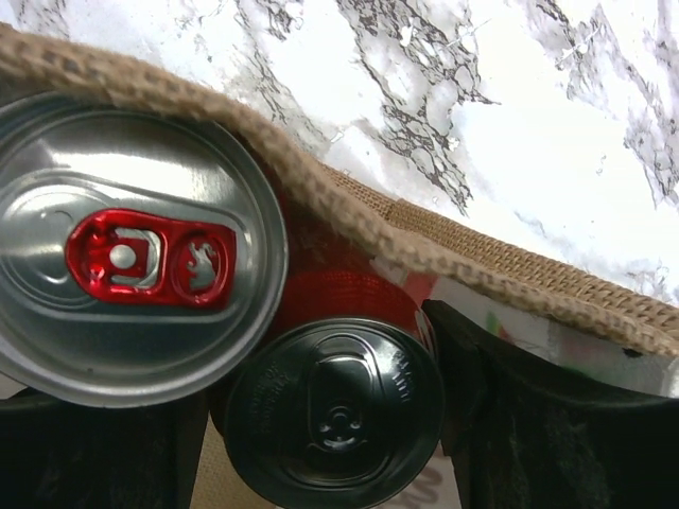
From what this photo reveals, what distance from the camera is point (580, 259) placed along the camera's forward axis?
238 mm

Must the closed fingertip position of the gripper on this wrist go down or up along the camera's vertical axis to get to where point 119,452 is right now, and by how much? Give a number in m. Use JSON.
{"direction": "down", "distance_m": 0.018}

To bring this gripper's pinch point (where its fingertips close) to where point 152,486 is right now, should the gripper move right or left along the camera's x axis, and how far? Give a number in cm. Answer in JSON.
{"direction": "left", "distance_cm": 3.5}

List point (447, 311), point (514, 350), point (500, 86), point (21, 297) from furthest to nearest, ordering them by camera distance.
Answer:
1. point (500, 86)
2. point (447, 311)
3. point (514, 350)
4. point (21, 297)

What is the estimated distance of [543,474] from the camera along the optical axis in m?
0.07

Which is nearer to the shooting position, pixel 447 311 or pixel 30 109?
pixel 30 109

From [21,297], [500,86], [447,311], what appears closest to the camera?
[21,297]

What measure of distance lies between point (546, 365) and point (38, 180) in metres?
0.10

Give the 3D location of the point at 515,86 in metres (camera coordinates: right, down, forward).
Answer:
(0.087, -0.086, 0.209)

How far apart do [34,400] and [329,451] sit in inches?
2.40

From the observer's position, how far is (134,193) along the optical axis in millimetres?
72

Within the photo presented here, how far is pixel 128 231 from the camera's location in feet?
0.23

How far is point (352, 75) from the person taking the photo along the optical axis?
0.19 m

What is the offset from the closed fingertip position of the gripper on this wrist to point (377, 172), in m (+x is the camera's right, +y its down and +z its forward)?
(0.024, -0.060, 0.056)

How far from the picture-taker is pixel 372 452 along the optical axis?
0.10 meters

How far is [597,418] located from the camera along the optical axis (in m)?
0.05

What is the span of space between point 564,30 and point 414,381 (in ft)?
0.66

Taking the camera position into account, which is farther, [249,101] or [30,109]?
[249,101]

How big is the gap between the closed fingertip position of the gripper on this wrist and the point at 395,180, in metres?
0.09

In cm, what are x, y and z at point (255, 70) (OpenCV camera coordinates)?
(-3.8, -8.3, 18.5)

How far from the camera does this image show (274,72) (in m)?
0.19

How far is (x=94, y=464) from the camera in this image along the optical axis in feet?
0.23

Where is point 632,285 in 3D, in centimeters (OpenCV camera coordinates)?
(17.6, 1.8, 25.0)

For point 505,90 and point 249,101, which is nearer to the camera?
point 249,101

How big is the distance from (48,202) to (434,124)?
17.6cm

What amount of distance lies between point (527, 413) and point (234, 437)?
0.209ft

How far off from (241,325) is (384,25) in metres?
0.17
